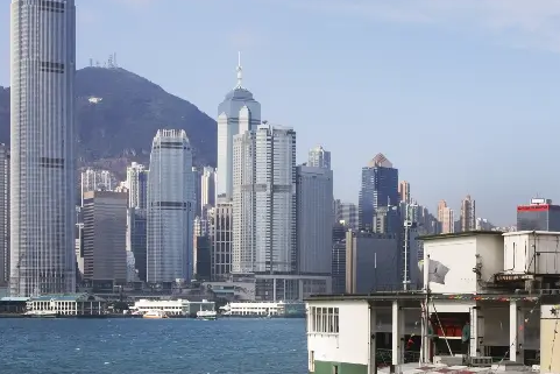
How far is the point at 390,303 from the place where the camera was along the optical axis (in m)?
58.9

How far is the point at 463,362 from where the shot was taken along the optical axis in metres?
47.2

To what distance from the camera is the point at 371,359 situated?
59377mm

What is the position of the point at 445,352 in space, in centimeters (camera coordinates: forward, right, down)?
(5697, 902, 904)

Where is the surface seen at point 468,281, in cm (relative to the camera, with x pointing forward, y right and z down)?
(5523, 996, 498)

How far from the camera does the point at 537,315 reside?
50.7m

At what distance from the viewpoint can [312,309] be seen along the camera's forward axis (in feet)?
216

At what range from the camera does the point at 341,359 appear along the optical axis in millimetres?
62260

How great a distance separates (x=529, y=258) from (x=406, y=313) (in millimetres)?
9958

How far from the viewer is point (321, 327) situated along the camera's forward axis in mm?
64701

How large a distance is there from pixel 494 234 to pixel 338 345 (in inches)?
497

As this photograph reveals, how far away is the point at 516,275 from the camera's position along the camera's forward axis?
2087 inches

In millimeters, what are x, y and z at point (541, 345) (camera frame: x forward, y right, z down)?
(41239, 10420, 6297)

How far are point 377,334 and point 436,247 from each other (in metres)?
6.63

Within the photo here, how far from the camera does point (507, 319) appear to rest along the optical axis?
54311mm
